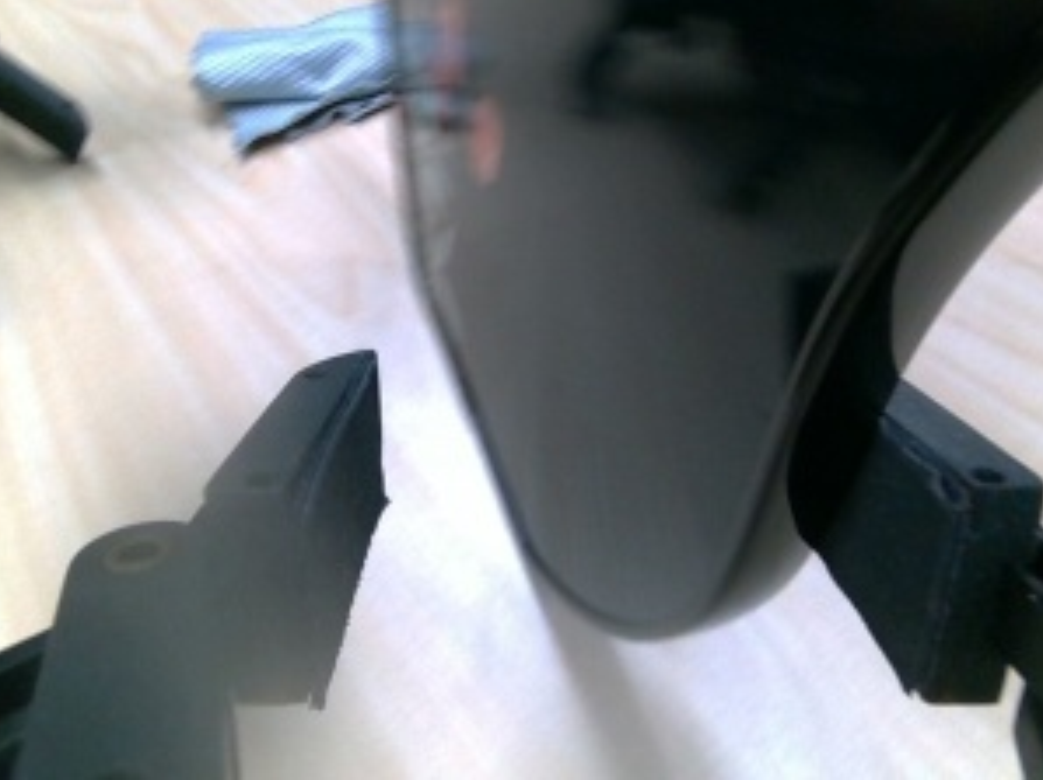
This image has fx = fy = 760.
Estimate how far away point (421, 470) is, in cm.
19.3
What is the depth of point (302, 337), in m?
0.23
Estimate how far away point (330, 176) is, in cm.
27.3
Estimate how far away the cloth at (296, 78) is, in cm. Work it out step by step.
Actual size ≈ 4.1 cm
Edge pixels: (288, 30), (305, 130)
Size in pixels = sqrt((305 - 288)^2 + (130 - 30)^2) = 101 px
Distance = focal length * actual size / size in pixels = 760 * 4.1 / 101 = 30.9 cm
